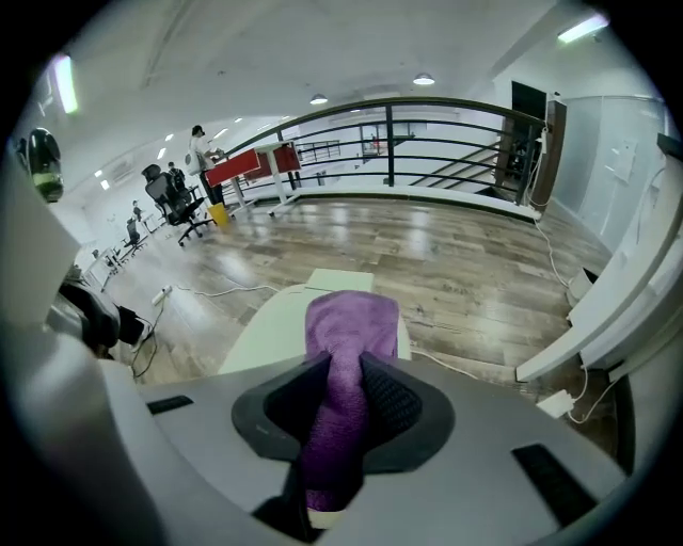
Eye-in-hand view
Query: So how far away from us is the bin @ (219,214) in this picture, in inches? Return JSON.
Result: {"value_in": 72.7}
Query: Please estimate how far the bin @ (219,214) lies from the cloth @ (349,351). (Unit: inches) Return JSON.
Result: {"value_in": 103.7}
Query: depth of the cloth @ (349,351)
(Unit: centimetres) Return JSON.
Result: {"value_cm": 10.5}
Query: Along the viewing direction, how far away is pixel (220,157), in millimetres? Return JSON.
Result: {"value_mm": 2051}
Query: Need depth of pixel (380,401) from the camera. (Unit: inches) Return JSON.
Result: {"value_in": 3.2}
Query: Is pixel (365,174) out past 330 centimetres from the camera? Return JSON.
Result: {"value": false}
